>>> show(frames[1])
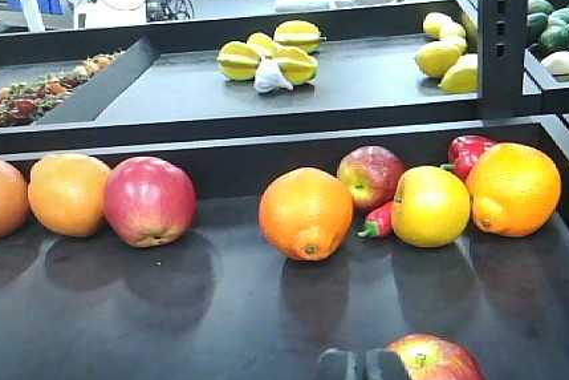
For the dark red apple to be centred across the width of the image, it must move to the left.
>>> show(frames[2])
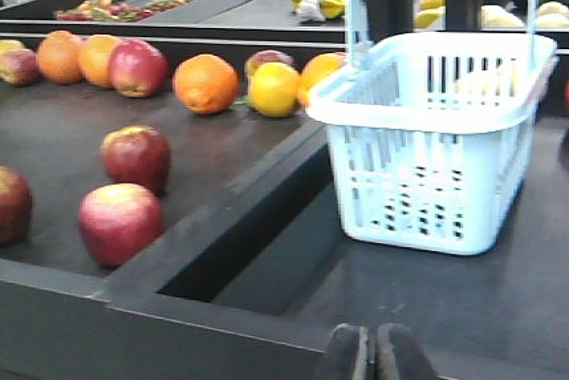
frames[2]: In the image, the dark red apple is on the left.
